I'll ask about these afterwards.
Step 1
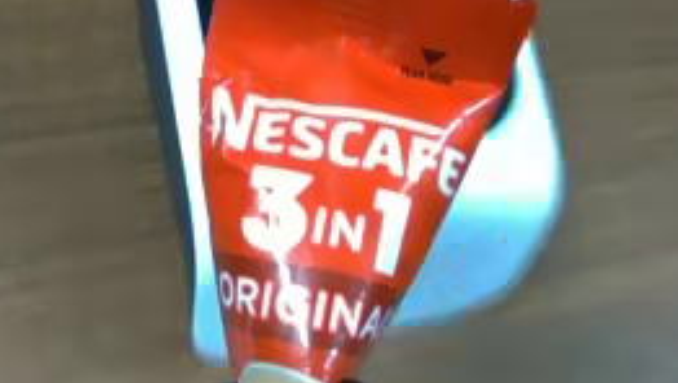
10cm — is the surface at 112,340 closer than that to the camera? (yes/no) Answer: no
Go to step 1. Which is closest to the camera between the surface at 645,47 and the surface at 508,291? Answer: the surface at 508,291
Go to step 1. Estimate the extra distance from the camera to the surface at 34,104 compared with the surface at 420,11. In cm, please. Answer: approximately 15.7cm
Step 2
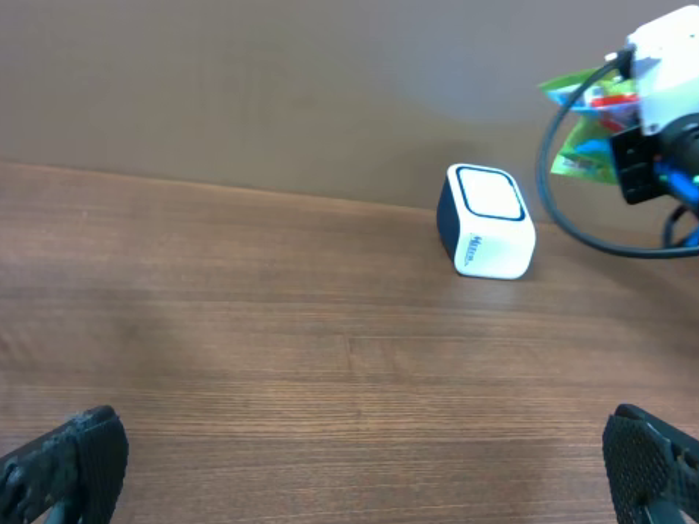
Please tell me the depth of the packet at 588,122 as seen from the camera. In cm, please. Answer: approximately 39.1cm
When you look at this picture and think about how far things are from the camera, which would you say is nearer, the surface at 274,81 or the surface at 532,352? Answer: the surface at 532,352
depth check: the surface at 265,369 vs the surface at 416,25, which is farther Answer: the surface at 416,25
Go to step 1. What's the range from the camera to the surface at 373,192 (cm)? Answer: approximately 9.0cm
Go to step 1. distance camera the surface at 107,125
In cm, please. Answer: approximately 25.4cm
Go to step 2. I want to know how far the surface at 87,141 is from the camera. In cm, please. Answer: approximately 57.3cm
